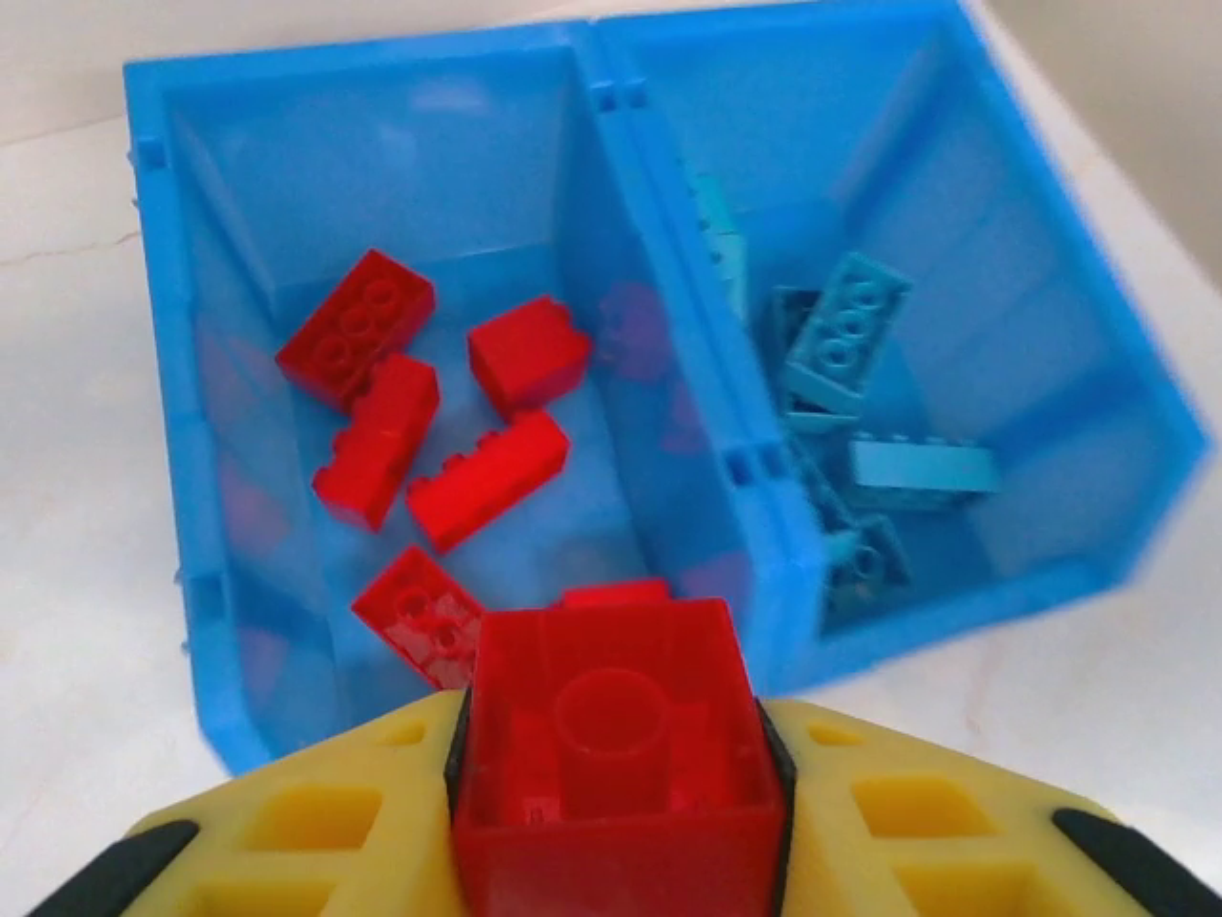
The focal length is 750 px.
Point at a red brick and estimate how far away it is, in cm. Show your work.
Pixel: (615, 755)
Edges: (463, 749), (768, 749)
Apparent span = 768 - 463 = 305 px
Physical span ≈ 3.1 cm
Distance from the camera = focal length · physical span / apparent span = 750 · 3.1 / 305 = 7.6 cm
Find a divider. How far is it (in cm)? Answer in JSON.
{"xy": [659, 344], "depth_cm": 23.9}
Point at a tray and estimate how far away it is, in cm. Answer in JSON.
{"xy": [170, 383], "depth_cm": 19.9}
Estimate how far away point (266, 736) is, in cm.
18.4
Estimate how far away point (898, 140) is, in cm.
33.4
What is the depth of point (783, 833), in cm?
7.2
